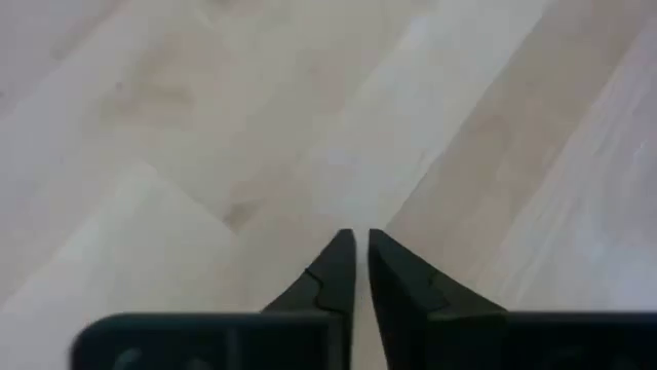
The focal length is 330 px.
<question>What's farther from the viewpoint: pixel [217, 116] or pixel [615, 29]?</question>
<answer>pixel [615, 29]</answer>
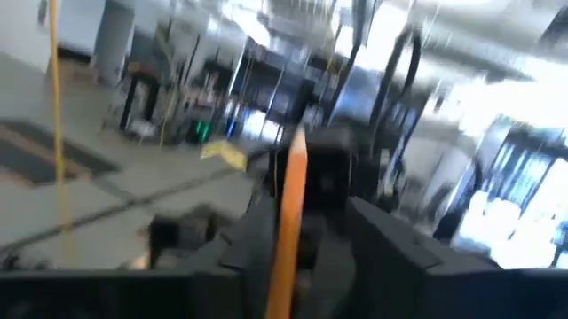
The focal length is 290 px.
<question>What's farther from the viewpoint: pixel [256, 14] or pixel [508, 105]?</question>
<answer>pixel [256, 14]</answer>
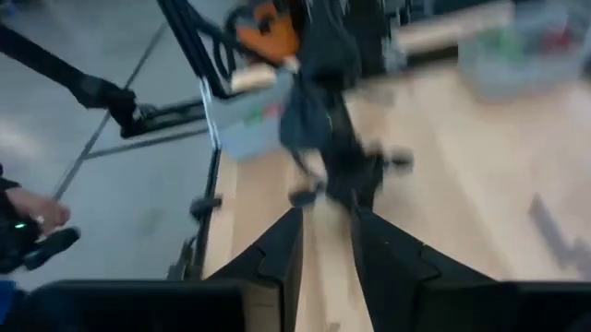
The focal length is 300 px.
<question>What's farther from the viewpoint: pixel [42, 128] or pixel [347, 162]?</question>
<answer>pixel [42, 128]</answer>
